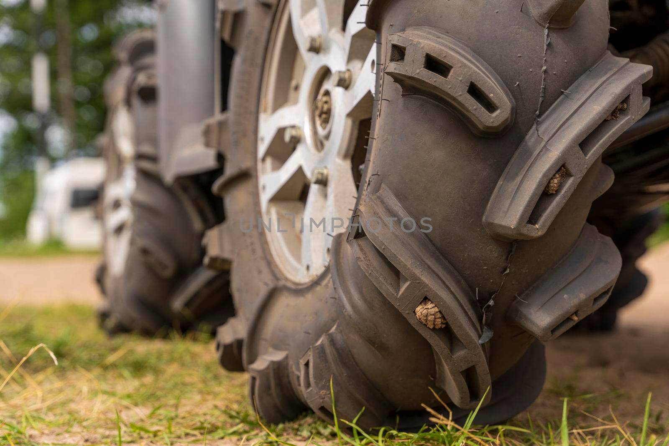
* **dist pixel [217, 125] to the silver wheel rim at [119, 193]:** 0.8 m.
* **lens-to-silver wheel rim at [119, 193] distance:** 2.3 m.
* **camera proximity the atv tire at [152, 218] vs the green grass blade at [475, 412]:** The green grass blade.
* **larger camera distance pixel [367, 251] or pixel [311, 248]:** Pixel [311, 248].
* **pixel [417, 185]/pixel [217, 125] farther from lens:** Pixel [217, 125].
* **distance from the atv tire at [152, 218] to the green grass blade at [475, 412]:** 0.9 m.
